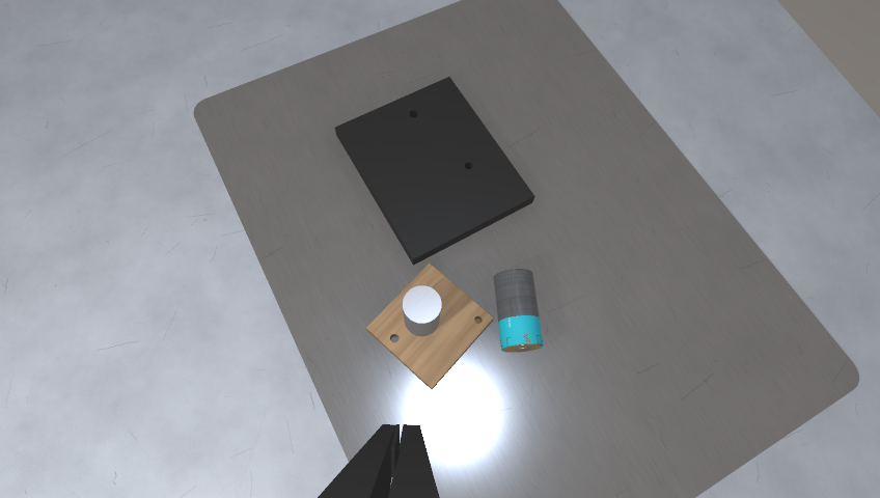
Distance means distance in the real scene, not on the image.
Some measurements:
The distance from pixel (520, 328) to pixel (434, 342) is 70 millimeters.
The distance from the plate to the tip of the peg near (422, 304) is 43 millimeters.
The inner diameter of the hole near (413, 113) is 8 millimeters.
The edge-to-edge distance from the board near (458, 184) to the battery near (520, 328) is 47 millimeters.
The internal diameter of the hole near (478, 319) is 6 millimeters.
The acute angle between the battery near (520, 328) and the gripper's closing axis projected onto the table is 86°.
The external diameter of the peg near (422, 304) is 29 millimeters.
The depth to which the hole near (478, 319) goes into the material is 8 millimeters.
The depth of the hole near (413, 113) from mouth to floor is 10 millimeters.
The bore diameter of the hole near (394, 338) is 7 millimeters.
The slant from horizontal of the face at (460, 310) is 0°.
